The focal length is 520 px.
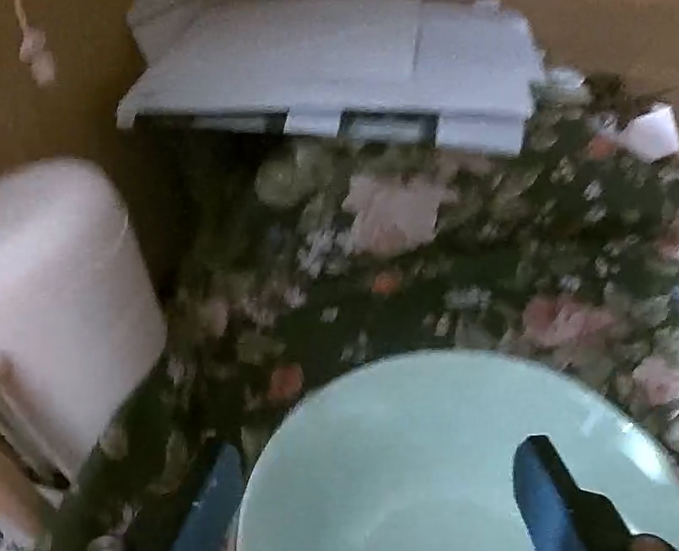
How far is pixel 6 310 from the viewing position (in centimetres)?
13.8

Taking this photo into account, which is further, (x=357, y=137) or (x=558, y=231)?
(x=558, y=231)

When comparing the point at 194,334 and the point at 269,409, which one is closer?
the point at 194,334

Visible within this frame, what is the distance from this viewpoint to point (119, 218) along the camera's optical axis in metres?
0.170

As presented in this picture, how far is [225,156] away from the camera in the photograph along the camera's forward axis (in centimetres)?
33.9

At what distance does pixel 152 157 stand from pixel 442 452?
0.233 m

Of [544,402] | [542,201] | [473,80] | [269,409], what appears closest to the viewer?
[544,402]

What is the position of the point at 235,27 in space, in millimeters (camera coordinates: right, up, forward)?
(-65, 151, 286)

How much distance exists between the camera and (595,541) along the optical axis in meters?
0.069

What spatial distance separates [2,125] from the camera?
17.9cm

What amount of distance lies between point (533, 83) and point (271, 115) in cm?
12.2

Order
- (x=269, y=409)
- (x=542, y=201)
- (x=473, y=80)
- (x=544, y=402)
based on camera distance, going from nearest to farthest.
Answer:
(x=544, y=402) → (x=473, y=80) → (x=269, y=409) → (x=542, y=201)

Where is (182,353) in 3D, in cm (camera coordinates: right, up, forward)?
(-6.6, -3.2, 20.9)

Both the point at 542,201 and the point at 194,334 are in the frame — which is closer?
the point at 194,334

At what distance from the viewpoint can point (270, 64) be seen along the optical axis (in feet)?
0.806

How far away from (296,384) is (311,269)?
2.76 inches

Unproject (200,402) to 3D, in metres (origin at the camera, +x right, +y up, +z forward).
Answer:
(-0.063, -0.056, 0.222)

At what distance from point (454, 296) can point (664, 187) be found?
16.1cm

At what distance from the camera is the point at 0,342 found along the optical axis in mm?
141

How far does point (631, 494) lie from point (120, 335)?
0.610 ft

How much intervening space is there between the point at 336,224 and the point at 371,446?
0.137m

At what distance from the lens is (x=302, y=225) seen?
0.915ft

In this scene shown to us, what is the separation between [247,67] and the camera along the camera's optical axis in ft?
0.810
